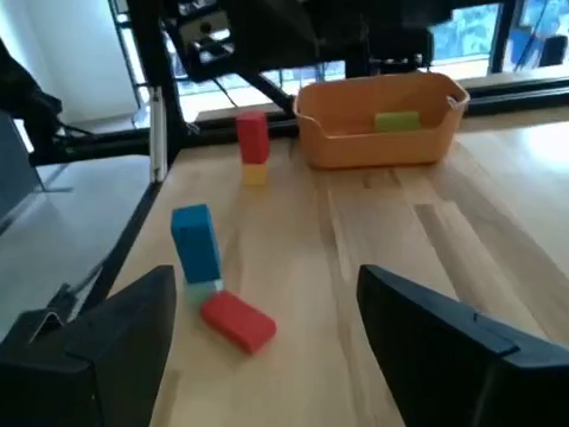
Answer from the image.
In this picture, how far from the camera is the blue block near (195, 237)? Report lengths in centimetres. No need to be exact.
30 centimetres

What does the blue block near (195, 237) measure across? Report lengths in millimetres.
31 millimetres

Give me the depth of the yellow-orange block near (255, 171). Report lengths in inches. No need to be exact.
20 inches

